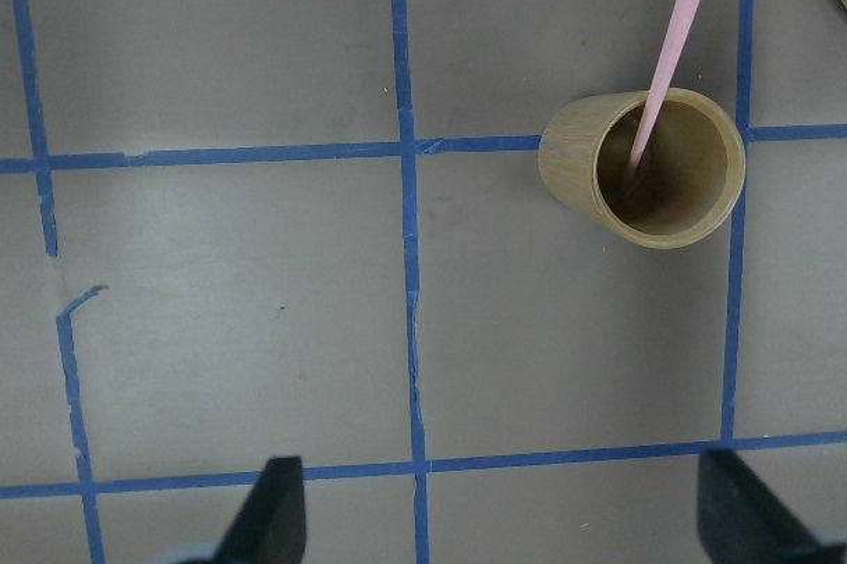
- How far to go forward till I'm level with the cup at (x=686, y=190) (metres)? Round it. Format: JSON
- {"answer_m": 0.23}
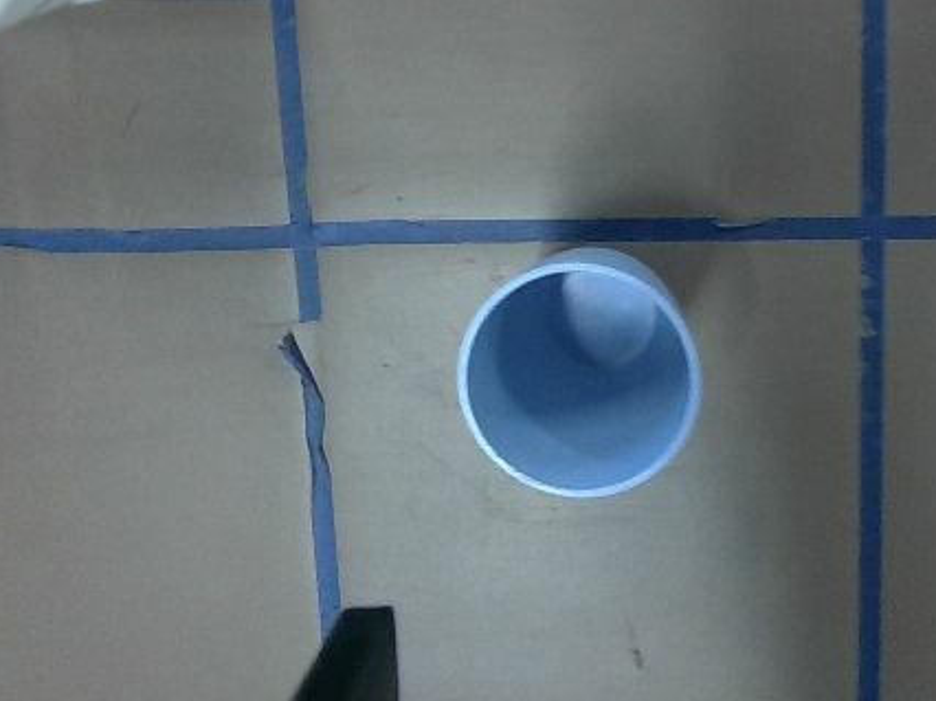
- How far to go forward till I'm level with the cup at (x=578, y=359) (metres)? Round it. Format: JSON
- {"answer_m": 0.28}
